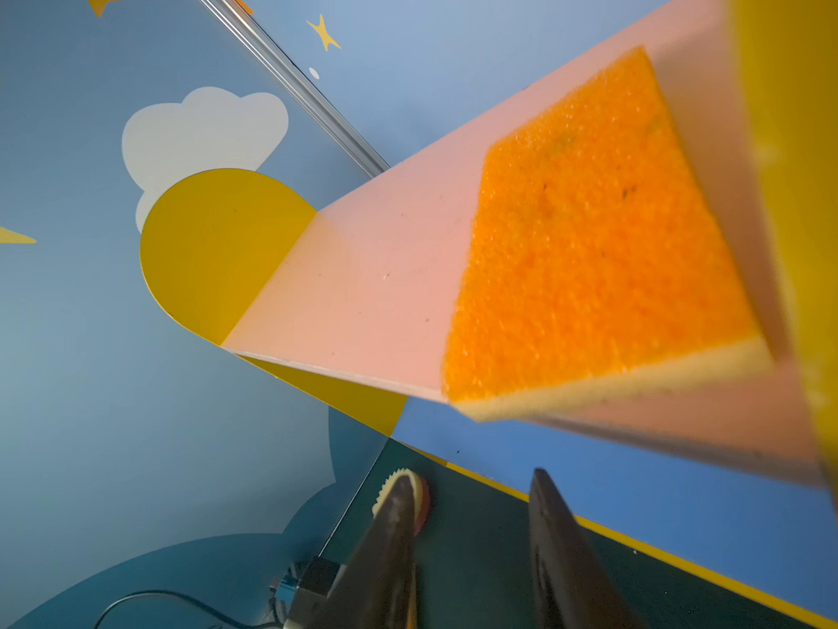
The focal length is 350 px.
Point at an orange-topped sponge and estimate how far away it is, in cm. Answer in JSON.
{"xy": [603, 306], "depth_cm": 7.4}
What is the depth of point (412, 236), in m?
0.215
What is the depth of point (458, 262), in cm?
16.0
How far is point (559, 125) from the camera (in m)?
0.135
